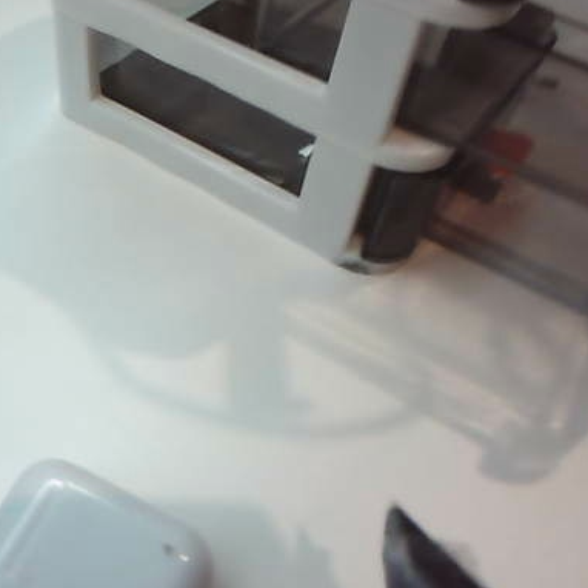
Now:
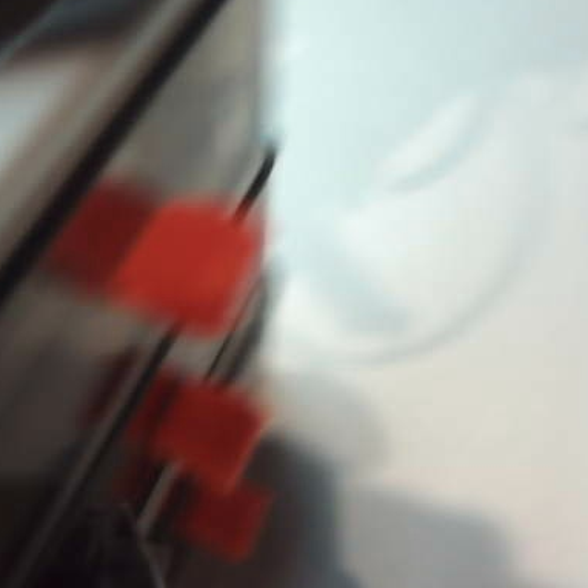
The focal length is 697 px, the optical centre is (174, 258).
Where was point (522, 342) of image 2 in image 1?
out of view
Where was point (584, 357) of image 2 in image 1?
out of view
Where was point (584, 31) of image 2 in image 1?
out of view
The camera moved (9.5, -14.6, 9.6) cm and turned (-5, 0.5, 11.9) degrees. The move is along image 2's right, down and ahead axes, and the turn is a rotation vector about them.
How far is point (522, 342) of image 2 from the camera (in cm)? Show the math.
Same point in image 1: out of view, so can't triangulate
Estimated depth ≈ 21.0 cm
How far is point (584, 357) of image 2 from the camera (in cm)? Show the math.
Same point in image 1: out of view, so can't triangulate
Estimated depth ≈ 20.5 cm
